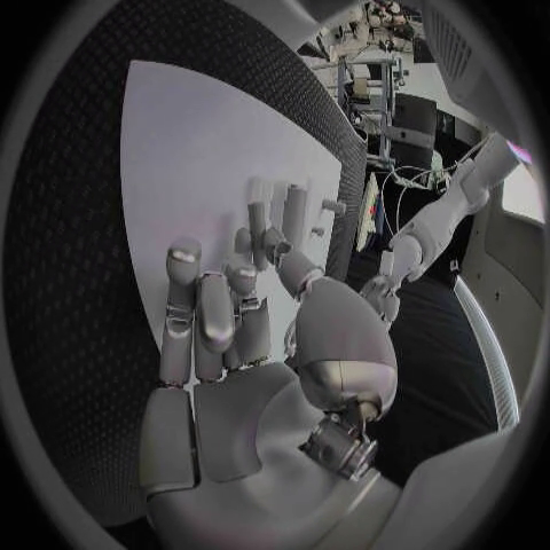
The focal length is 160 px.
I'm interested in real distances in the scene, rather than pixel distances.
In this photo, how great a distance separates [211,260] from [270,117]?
0.446 ft

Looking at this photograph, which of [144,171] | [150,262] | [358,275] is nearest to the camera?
[144,171]

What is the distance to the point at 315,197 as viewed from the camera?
24.3 cm

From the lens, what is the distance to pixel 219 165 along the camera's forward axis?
4.43 inches

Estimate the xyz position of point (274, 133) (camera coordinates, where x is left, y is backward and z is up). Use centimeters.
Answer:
(-0.4, -14.3, 12.4)

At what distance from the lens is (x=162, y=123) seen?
0.225 feet

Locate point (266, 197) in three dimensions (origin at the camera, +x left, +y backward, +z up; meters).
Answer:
(0.005, -0.151, 0.063)

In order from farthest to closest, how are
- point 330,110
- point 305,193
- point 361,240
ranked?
point 361,240 > point 330,110 > point 305,193

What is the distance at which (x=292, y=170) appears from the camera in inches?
7.18

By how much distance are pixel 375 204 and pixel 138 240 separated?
1781 millimetres

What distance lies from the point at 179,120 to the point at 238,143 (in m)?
0.056

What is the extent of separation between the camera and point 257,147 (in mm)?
133

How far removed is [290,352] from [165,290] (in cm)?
28.2

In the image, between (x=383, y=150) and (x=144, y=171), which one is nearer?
(x=144, y=171)

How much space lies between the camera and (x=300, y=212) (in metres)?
0.168

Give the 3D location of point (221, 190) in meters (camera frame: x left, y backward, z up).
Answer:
(0.043, -0.122, 0.058)

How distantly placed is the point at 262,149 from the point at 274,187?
3.8 cm

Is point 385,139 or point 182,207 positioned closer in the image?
point 182,207

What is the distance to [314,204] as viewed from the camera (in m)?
0.244

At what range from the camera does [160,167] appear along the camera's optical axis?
8.0 centimetres

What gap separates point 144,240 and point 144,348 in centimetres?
8.0

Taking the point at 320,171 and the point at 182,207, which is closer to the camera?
the point at 182,207

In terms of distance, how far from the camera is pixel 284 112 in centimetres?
14.3
